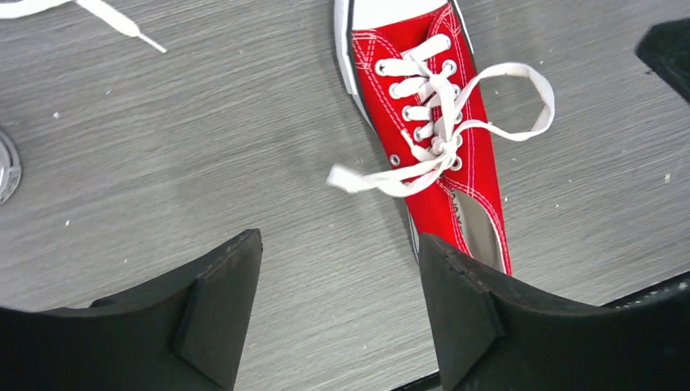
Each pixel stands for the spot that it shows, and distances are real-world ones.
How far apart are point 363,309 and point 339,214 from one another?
0.081 m

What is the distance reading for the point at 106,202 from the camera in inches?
9.61

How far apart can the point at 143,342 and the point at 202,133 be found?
0.678 feet

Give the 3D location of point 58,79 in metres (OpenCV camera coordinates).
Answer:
(-0.188, -0.077, 0.229)

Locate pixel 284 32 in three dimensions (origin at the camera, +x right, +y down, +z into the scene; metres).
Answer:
(-0.042, -0.115, 0.246)

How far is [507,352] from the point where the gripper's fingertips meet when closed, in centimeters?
8.7

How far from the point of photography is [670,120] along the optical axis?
305 mm

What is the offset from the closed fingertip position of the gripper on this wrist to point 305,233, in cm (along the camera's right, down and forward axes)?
(-2.7, 1.0, 12.0)

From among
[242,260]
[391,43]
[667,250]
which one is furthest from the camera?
[667,250]

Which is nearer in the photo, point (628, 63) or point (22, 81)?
point (22, 81)

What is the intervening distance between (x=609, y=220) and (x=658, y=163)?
0.219ft

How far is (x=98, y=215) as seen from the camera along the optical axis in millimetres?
245

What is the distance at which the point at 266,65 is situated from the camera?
24.8cm

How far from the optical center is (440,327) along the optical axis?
0.120 meters

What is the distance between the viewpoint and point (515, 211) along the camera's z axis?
11.57 inches

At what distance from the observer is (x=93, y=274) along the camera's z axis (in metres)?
0.250

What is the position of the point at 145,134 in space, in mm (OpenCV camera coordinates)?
(-138, -43, 242)

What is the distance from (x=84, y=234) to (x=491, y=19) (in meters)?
0.339

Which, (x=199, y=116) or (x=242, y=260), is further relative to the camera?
(x=199, y=116)

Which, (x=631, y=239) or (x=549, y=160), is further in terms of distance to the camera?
(x=631, y=239)

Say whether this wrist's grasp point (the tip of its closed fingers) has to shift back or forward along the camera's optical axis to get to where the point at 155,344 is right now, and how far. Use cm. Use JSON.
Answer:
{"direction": "back", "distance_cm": 8.1}

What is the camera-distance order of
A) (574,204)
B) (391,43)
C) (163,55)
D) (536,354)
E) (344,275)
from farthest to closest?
(574,204)
(344,275)
(163,55)
(391,43)
(536,354)

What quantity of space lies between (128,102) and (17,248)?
12.7 cm

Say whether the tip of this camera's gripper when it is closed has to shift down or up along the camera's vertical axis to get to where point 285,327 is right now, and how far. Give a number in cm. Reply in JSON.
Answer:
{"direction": "down", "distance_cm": 8.5}

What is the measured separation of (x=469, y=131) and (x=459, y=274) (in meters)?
0.149

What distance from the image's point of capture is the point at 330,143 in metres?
0.262

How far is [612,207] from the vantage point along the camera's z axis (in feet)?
1.011
